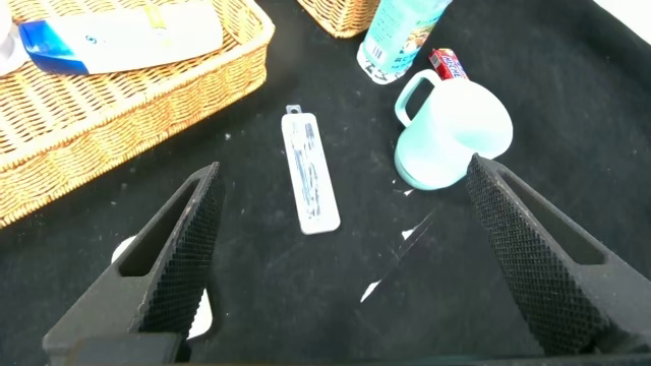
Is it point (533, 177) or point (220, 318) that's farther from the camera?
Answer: That would be point (533, 177).
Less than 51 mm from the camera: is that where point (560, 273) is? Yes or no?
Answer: no
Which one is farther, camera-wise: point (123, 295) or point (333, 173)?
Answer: Point (333, 173), it's more distant.
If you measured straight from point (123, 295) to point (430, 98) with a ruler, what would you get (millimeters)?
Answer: Roughly 278 mm.
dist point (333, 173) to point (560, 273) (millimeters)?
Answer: About 264 mm apart.
